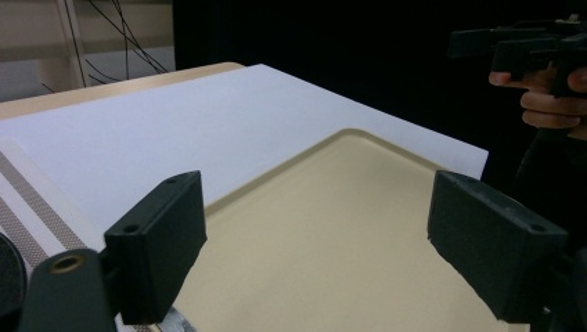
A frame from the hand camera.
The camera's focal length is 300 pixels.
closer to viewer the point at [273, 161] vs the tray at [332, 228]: the tray at [332, 228]
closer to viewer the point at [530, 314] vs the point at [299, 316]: the point at [530, 314]
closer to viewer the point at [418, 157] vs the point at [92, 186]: the point at [92, 186]
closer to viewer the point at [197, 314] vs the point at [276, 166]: the point at [197, 314]
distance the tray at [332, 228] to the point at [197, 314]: 14.6 centimeters
